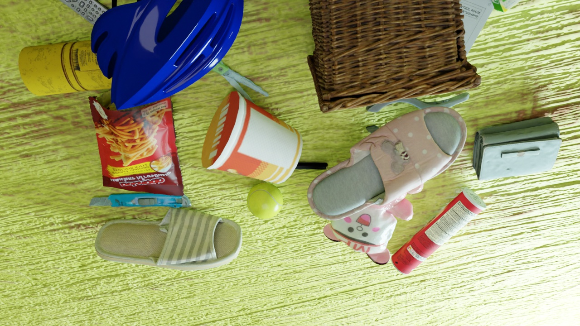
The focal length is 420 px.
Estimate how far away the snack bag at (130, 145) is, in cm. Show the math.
Edges: (166, 98), (166, 194)
Real size parallel to the image plane ≈ 16.1 cm
Size in pixels = 194 − 98 = 96 px
Depth = focal length × real size / size in pixels = 420 × 16.1 / 96 = 70.4 cm
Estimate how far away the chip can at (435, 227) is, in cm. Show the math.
Edges: (398, 269), (478, 195)
Real size parallel to the image plane ≈ 21.7 cm
Size in pixels = √((478 − 398)² + (269 − 195)²) = 109 px
Depth = focal length × real size / size in pixels = 420 × 21.7 / 109 = 83.6 cm
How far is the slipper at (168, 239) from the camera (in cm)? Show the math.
Edges: (100, 228), (241, 245)
Real size parallel to the image plane ≈ 26.3 cm
Size in pixels = √((241 − 100)² + (245 − 228)²) = 142 px
Depth = focal length × real size / size in pixels = 420 × 26.3 / 142 = 77.8 cm
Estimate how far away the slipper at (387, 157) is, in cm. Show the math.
Edges: (315, 213), (462, 118)
Real size parallel to the image plane ≈ 27.5 cm
Size in pixels = √((462 − 315)² + (213 − 118)²) = 175 px
Depth = focal length × real size / size in pixels = 420 × 27.5 / 175 = 66.0 cm
